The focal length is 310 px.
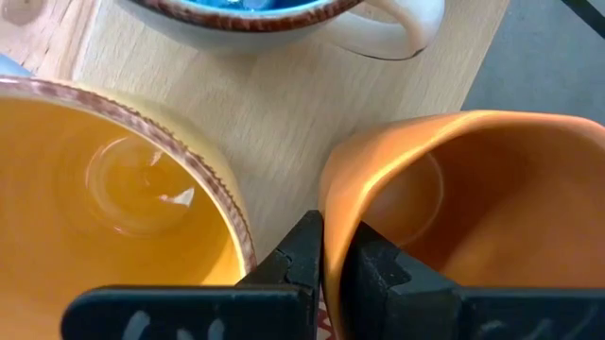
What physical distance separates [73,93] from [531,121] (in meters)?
0.097

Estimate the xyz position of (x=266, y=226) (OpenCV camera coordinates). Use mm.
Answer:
(-22, 31, 178)

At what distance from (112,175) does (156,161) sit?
0.066 ft

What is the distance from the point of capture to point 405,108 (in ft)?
0.602

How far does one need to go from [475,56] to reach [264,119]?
13.4 centimetres

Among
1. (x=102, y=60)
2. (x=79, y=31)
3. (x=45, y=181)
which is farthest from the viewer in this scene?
(x=79, y=31)

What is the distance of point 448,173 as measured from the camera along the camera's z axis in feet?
0.495

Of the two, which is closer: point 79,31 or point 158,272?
point 158,272

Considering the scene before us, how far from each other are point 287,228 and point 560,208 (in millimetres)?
127

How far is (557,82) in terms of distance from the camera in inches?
39.13

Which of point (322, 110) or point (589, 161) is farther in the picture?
point (322, 110)

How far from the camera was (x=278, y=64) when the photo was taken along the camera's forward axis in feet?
0.527

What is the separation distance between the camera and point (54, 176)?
0.124 meters

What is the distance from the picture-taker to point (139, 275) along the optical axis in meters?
0.135

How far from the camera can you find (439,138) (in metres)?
0.070

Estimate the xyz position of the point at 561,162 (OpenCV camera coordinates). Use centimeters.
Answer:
(8.1, -0.3, 9.6)

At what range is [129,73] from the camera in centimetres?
14.5
